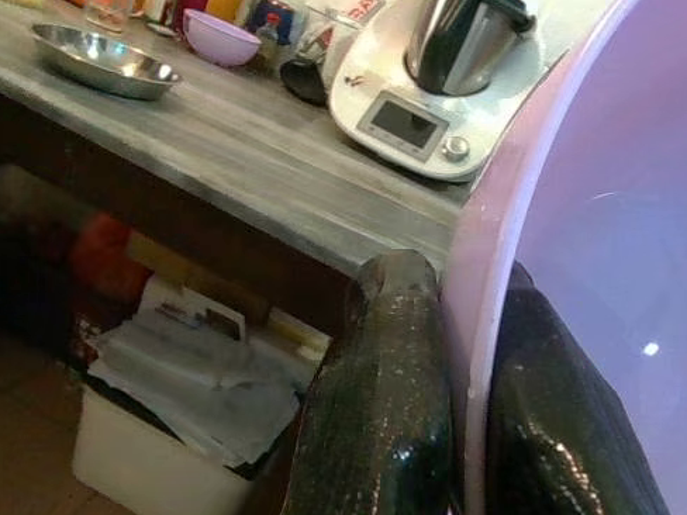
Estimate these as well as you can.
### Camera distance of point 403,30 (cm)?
92.8 cm

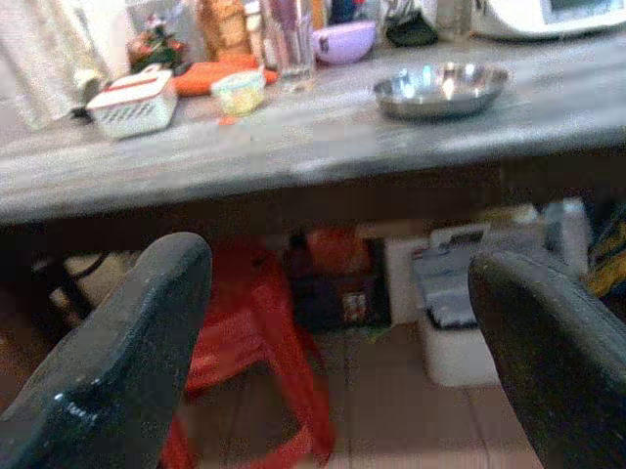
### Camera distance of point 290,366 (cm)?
71.1 cm

